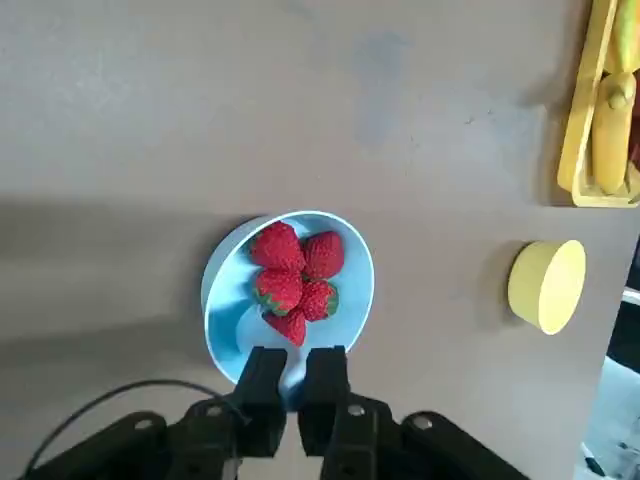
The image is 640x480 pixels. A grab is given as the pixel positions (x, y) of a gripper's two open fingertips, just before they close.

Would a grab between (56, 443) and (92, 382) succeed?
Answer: No

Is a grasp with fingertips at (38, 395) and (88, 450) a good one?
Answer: Yes

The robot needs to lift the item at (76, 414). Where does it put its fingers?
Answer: [[54, 400], [91, 427]]

